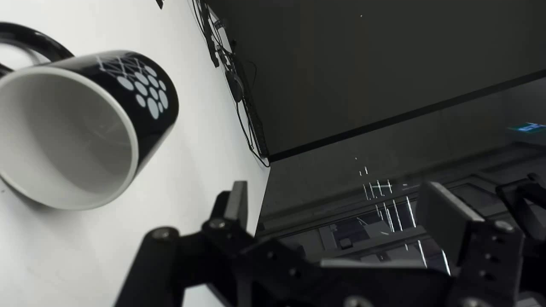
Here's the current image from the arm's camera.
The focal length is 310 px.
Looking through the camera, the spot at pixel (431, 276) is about 0.09 metres away.
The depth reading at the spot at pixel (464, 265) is 0.09 metres.
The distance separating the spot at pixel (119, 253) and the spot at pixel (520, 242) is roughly 0.25 metres.
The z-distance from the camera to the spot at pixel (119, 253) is 0.24 metres.
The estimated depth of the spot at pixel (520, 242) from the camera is 0.11 metres.
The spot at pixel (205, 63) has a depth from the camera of 0.77 metres.
